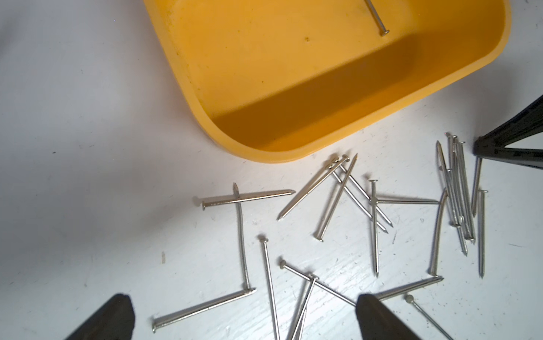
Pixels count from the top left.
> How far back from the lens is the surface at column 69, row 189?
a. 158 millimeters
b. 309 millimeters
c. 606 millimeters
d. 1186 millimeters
a.
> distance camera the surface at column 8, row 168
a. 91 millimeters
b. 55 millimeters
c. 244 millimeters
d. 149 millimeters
d.
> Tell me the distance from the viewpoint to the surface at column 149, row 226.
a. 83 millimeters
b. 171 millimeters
b.
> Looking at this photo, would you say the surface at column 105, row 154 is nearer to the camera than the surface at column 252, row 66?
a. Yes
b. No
a.
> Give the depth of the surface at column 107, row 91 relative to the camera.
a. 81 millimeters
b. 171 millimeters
b.
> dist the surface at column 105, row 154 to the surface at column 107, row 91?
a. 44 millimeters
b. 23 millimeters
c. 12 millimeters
a.
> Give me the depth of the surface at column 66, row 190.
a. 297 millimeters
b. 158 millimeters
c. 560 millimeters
b.
